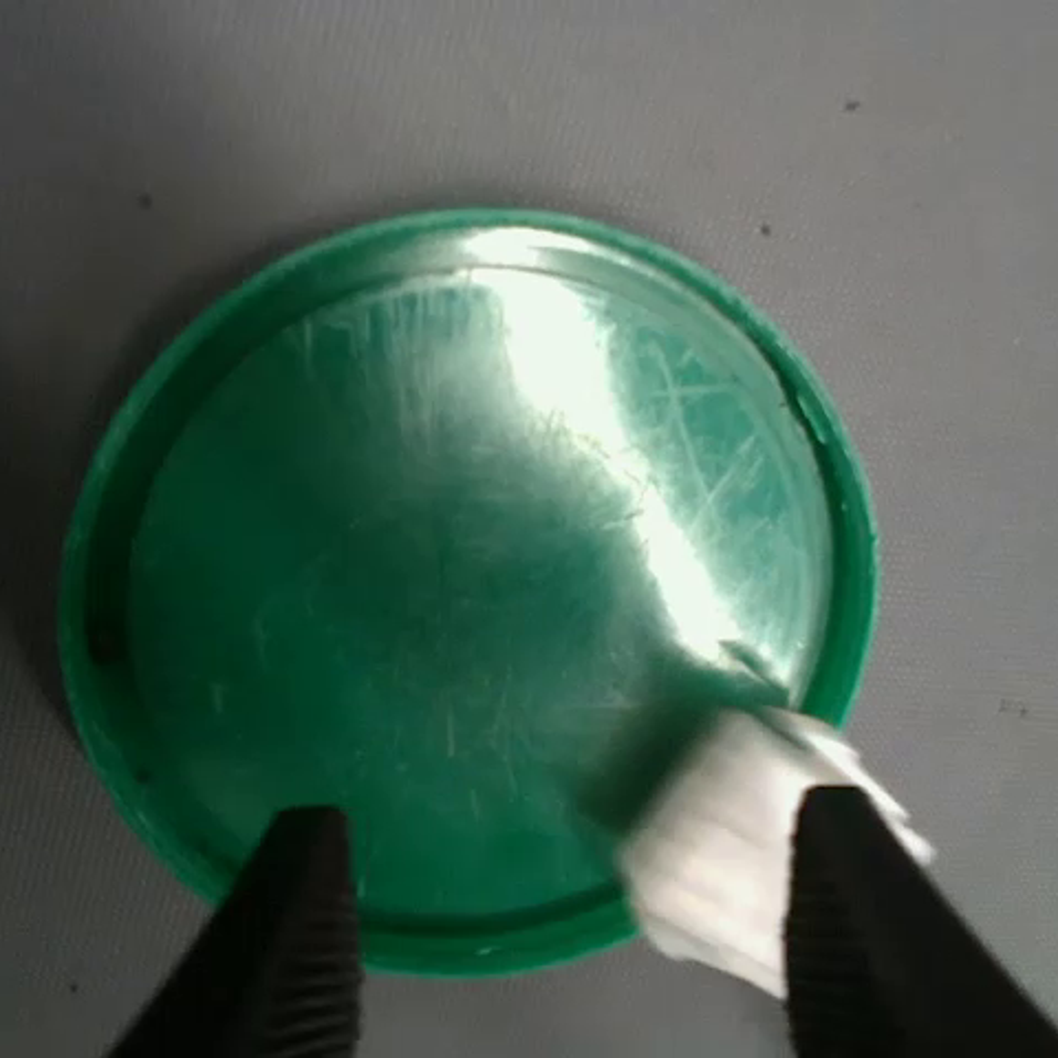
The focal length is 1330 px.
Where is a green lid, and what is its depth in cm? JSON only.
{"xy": [474, 468], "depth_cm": 14.3}
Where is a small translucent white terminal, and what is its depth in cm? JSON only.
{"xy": [706, 860], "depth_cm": 15.6}
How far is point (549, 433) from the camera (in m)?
0.143
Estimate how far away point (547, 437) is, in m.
0.143
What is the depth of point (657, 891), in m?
0.146
